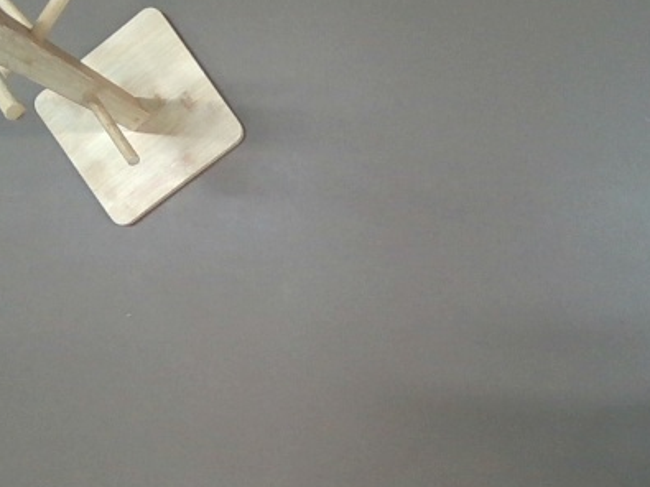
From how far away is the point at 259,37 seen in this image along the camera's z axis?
64.0 cm

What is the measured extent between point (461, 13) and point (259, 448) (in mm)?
468

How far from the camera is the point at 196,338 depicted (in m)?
0.640

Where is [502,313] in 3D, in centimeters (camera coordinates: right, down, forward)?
(17.1, 6.8, 62.0)

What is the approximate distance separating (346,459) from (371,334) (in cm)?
12.9

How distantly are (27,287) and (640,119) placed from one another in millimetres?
629

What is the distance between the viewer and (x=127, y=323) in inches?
25.40

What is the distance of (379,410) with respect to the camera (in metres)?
0.626

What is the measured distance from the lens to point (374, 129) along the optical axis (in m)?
0.631

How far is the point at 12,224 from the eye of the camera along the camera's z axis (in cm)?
65.5

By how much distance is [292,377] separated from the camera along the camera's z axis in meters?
0.632

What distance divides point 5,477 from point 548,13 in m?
0.724

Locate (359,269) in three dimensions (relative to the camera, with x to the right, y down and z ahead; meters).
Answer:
(0.033, 0.026, 0.630)

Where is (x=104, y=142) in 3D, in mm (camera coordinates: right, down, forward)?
(-224, -102, 644)

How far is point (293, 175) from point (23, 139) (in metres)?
0.286

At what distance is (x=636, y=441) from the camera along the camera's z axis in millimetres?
609

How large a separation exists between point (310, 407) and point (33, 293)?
0.312 meters

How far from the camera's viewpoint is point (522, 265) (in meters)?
0.619
